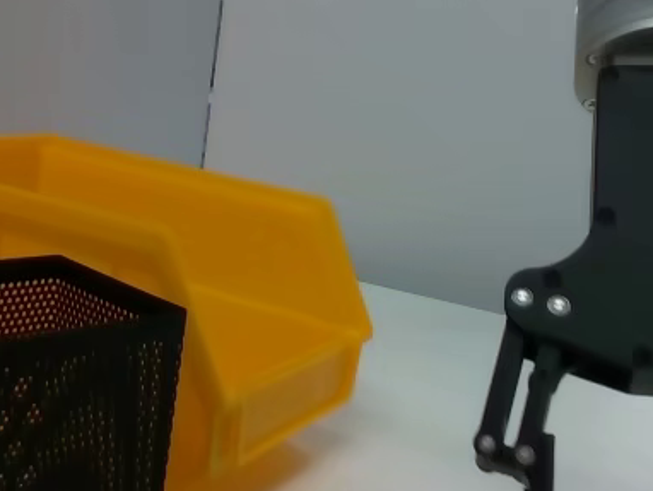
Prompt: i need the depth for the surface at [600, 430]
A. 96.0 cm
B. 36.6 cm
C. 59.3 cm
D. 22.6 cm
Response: C.

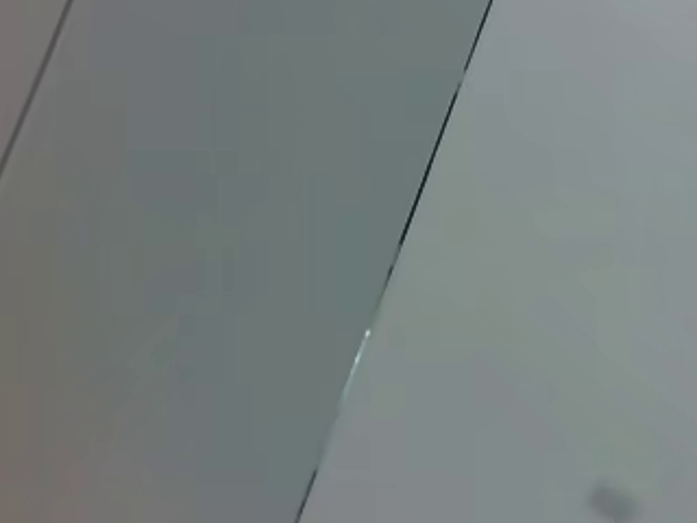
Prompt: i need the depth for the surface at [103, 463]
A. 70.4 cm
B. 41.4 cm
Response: A.

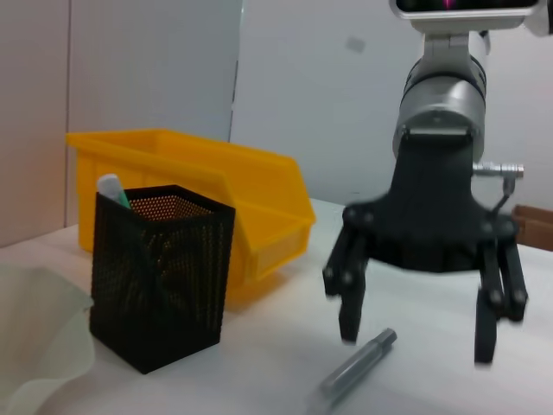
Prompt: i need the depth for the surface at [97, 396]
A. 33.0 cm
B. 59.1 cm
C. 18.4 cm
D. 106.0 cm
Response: A.

